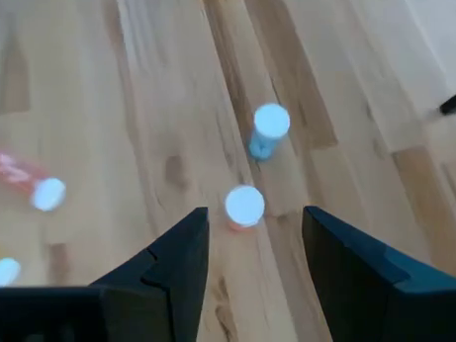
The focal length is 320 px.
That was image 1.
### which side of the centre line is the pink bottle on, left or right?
left

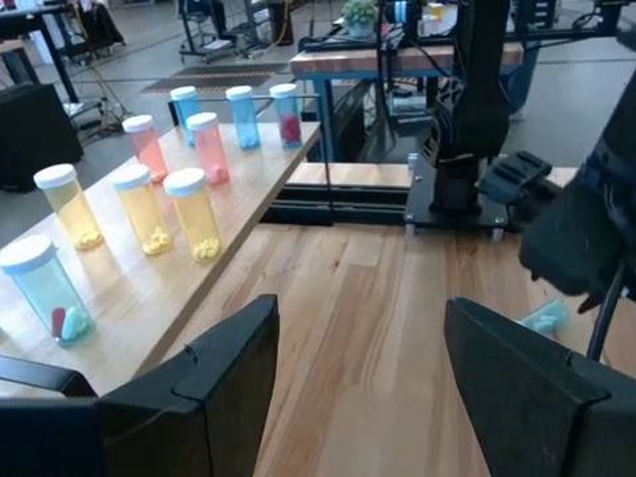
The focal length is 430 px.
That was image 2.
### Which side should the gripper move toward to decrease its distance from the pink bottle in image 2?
left

